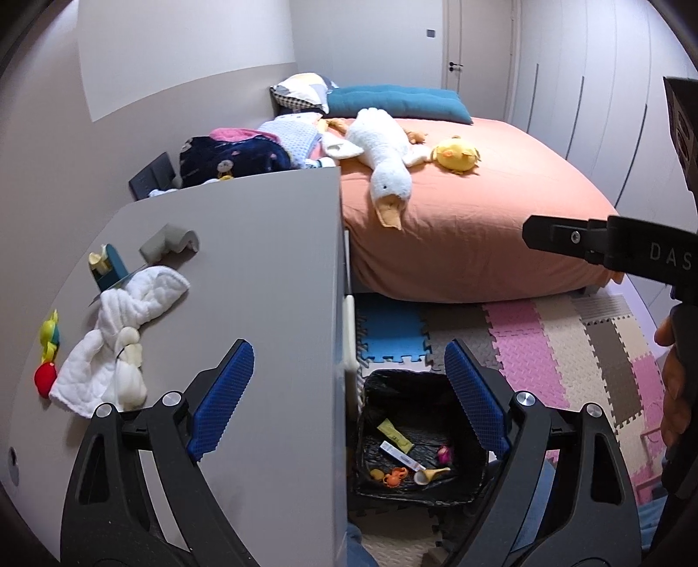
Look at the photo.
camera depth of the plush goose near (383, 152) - 91.9 centimeters
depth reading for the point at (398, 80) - 227.7 centimeters
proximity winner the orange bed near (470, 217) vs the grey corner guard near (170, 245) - The grey corner guard
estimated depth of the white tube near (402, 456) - 68.0 centimeters
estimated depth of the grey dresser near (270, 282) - 24.7 centimeters
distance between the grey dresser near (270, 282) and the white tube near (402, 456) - 73.0 centimeters
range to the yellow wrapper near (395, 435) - 72.8 centimeters
